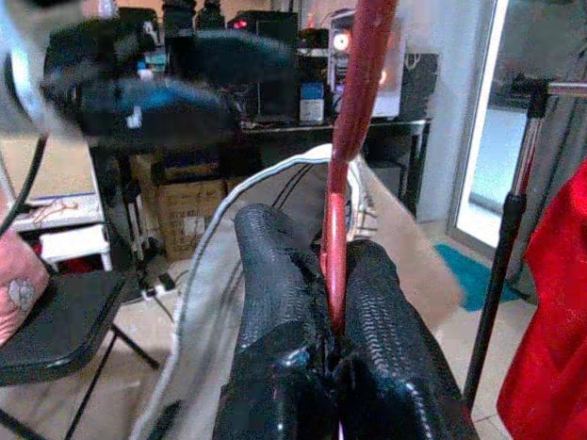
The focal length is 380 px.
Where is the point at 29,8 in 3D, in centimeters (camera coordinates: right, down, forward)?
(-12.2, -9.8, 17.5)

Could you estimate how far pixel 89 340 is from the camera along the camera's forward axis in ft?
2.746

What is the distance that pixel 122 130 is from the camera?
0.146m

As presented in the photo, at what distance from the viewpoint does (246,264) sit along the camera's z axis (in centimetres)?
7.7

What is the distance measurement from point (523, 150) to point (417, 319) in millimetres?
634

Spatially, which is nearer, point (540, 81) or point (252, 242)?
point (252, 242)

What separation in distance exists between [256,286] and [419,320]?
0.095ft

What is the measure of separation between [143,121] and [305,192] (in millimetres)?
69

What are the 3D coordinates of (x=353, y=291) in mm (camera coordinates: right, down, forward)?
(11, 13, 70)

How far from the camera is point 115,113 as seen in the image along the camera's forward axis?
143 millimetres

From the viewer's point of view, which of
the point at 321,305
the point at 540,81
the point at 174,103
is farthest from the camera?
the point at 540,81

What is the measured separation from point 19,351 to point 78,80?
88.5 centimetres

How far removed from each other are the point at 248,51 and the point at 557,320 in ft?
1.967

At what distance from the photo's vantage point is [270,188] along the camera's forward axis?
165mm

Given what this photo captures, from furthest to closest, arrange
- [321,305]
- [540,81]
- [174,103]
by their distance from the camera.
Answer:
1. [540,81]
2. [174,103]
3. [321,305]

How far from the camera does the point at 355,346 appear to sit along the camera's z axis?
61mm

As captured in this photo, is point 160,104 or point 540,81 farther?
point 540,81

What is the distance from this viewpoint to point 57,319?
890mm

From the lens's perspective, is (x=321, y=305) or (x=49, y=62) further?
(x=49, y=62)

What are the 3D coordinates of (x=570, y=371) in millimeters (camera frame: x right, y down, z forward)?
(380, 208, 523)

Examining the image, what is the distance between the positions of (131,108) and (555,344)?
661 millimetres

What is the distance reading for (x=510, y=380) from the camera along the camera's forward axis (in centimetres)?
68.8

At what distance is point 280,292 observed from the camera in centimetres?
6.4
